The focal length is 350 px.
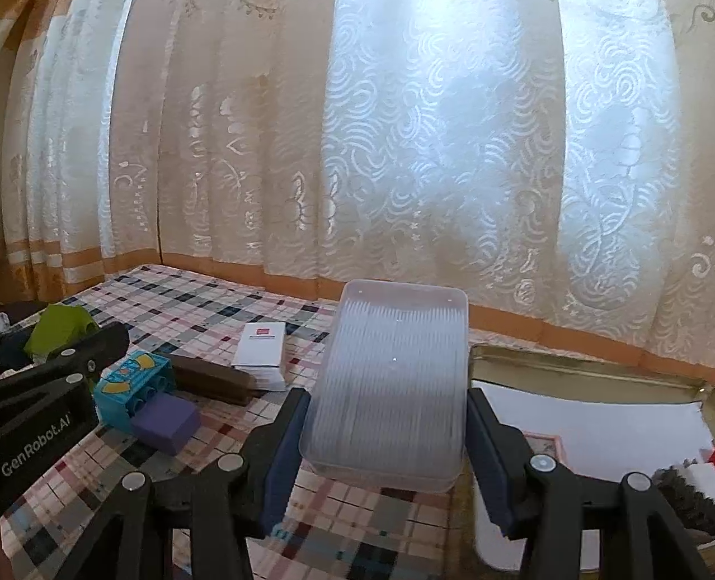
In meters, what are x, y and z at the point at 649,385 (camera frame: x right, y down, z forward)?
(0.283, 0.091, 0.235)

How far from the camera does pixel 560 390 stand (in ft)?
0.849

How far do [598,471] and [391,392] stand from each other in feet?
0.663

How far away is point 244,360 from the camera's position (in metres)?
0.266

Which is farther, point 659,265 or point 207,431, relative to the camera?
point 659,265

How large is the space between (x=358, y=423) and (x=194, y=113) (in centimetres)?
49.9

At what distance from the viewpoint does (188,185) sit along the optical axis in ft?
1.517

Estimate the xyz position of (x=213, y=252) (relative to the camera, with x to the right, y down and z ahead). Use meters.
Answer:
(-0.220, -0.059, 0.494)

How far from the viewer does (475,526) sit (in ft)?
0.363

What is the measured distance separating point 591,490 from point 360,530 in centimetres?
14.2

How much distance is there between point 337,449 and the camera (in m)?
0.099

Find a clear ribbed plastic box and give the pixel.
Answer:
(391, 380)

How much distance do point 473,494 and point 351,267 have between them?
1.066 ft

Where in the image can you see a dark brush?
(688, 500)

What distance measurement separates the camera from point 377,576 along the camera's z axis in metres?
0.129

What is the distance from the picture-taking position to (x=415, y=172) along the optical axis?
388mm

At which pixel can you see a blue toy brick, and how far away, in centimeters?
(134, 383), 20.7 centimeters

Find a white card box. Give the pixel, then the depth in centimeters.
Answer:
(263,347), 28.7 centimeters

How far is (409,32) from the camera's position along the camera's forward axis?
0.322 metres

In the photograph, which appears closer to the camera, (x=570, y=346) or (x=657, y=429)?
(x=657, y=429)

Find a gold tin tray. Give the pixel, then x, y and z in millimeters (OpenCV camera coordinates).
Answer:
[593,369], at (210, 70, 249)

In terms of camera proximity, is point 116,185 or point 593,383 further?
point 116,185

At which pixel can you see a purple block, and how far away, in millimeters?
[165,422], 193 millimeters
